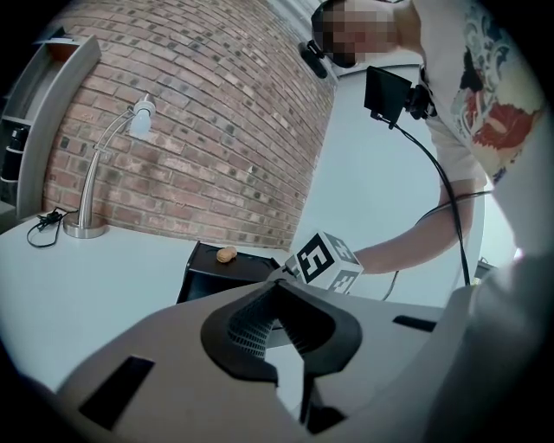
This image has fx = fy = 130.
Input: What's the distance to the point at (301,118) from the camera position?
Output: 0.77 m.
Input: What's the distance to the point at (176,149) from the camera position?
Output: 0.39 m.
Input: What's the distance to the brick wall @ (191,131) from the camera position?
Output: 0.40 m.
Input: What's the distance to the point at (347,212) from the camera position?
Output: 0.79 m.
Input: What's the distance to the point at (170,182) from the camera position?
Output: 0.41 m.
Input: What's the distance to the point at (350,177) from the camera position?
Output: 0.81 m.
Input: Which one is more in the foreground, the point at (281,229) or the point at (231,191)?
Output: The point at (231,191).
